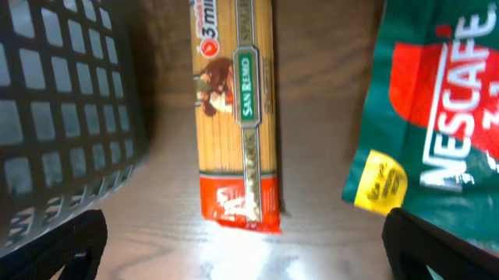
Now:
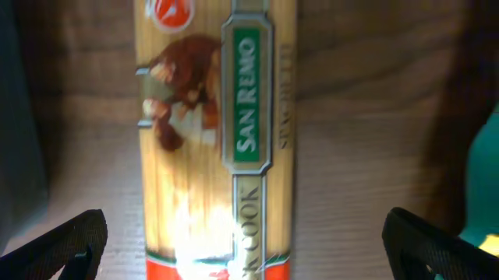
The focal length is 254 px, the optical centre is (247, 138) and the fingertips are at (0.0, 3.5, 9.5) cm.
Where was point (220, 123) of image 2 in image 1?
[234, 101]
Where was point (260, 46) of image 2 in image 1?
[252, 61]
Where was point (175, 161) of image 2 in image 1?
[213, 122]
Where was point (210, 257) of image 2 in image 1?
[231, 172]
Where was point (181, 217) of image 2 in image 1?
[216, 151]
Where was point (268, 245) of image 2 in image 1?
[261, 165]
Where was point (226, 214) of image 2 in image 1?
[238, 149]
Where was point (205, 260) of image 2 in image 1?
[228, 174]
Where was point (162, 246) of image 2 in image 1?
[207, 168]
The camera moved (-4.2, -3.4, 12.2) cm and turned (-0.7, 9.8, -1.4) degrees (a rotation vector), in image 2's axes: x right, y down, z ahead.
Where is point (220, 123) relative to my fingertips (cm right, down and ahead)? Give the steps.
In image 1: (234, 101)
Lens distortion: small
Without the rotation = (234, 101) rotated by (0.7, -9.8, 1.4) degrees = (191, 96)
Parallax in x = 191 - 220 = -29 px
Pixels from centre = 191 - 247 = -56 px
Depth = (focal length * move right - pixels from centre * move ahead) / parallax = (254 * (-4.2) - (-56) * 12.2) / (-29) = (-1066.8 - (-683.2)) / (-29) = -383.6 / (-29) = 13.2 cm
Right of the camera = (x - centre x) * depth / focal length = (220 - 247) * 13.2 / 254 = -1.4 cm
Down from the camera = (y - centre y) * depth / focal length = (123 - 138) * 13.2 / 254 = -0.8 cm
Offset = (right, down, depth) - fingertips = (-1.4, -0.8, 13.2) - (0.0, 3.5, 9.5) = (-1.4, -4.3, 3.7) cm
If I closed now, would that point be between the fingertips? no
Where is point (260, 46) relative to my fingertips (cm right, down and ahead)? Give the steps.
In image 1: (252, 61)
Lens distortion: small
Without the rotation = (252, 61) rotated by (0.7, -9.8, 1.4) degrees = (210, 56)
Parallax in x = 210 - 260 = -50 px
Pixels from centre = 210 - 247 = -37 px
Depth = (focal length * move right - pixels from centre * move ahead) / parallax = (254 * (-4.2) - (-37) * 12.2) / (-50) = (-1066.8 - (-451.4)) / (-50) = -615.4 / (-50) = 12.3 cm
Right of the camera = (x - centre x) * depth / focal length = (260 - 247) * 12.3 / 254 = 0.6 cm
Down from the camera = (y - centre y) * depth / focal length = (46 - 138) * 12.3 / 254 = -4.5 cm
Offset = (right, down, depth) - fingertips = (0.6, -4.5, 12.3) - (0.0, 3.5, 9.5) = (0.6, -8.0, 2.8) cm
If I closed now, would that point be between the fingertips? no
